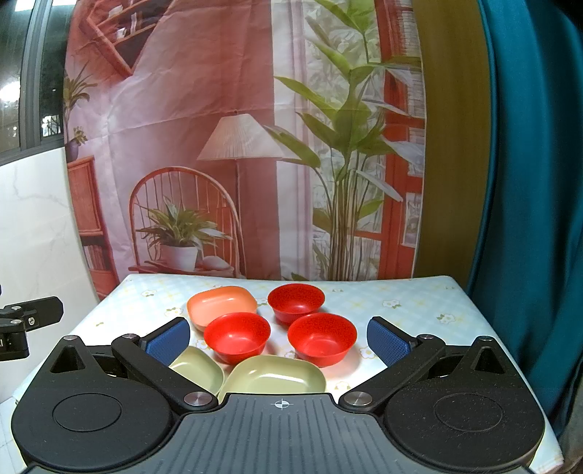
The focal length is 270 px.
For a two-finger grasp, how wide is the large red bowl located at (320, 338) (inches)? 4.4
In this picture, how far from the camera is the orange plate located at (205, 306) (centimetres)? 59.9
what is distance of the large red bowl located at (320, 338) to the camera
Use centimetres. 48.6
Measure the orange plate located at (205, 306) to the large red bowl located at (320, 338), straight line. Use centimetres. 27.2
